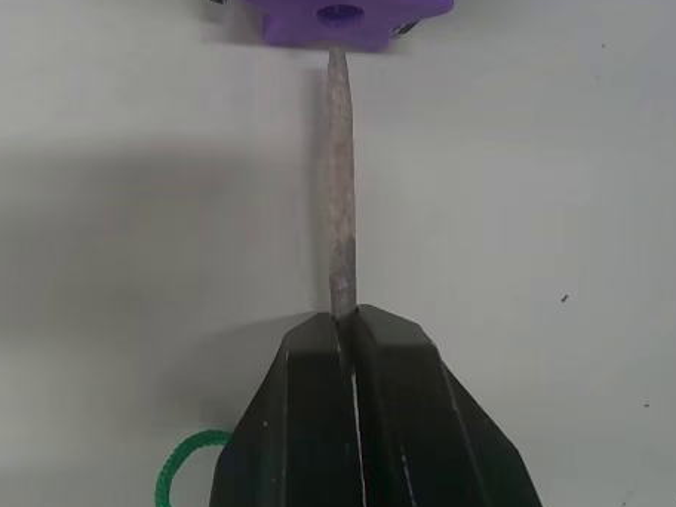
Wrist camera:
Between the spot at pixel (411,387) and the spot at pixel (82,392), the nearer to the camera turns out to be the spot at pixel (411,387).
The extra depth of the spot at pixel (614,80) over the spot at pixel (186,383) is 3 cm.
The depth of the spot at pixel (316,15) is 10 cm.
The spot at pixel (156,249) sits 10 cm from the camera.
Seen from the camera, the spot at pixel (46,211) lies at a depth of 10 cm.
